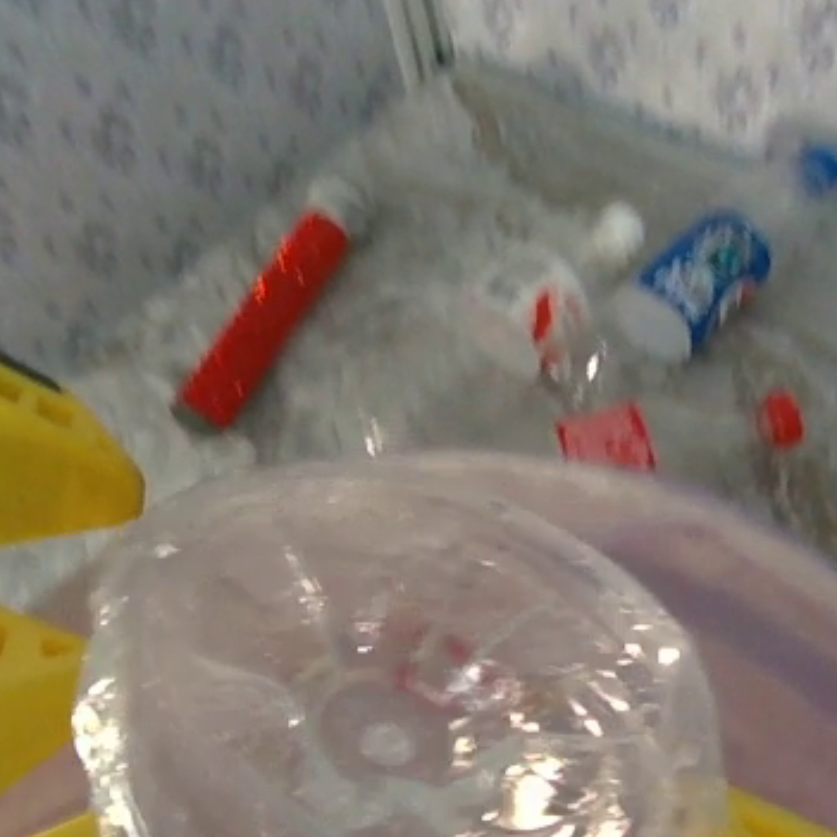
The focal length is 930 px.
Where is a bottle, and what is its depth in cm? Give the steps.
Location: (711, 268)
Edges: (704, 218), (761, 282)
Apparent size = √((761 - 704)² + (282 - 218)²) = 86 px
True size ≈ 5.2 cm
Depth = focal length · true size / apparent size = 930 · 5.2 / 86 = 56.2 cm
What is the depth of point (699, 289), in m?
0.542
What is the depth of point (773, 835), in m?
0.082
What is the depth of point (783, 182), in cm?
62.8
